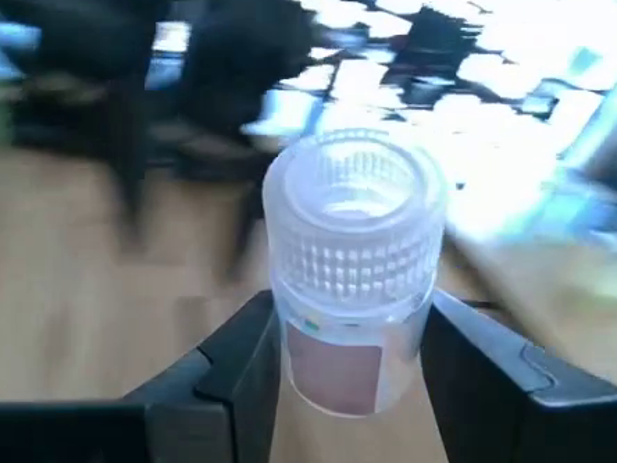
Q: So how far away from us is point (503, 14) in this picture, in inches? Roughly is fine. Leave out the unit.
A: 96
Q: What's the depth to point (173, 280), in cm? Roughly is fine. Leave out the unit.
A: 43
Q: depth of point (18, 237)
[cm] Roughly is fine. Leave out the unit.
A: 41
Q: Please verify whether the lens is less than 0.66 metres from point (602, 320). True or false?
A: true
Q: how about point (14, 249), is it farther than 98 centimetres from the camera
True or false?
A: false
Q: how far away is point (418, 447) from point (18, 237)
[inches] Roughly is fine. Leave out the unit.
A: 16
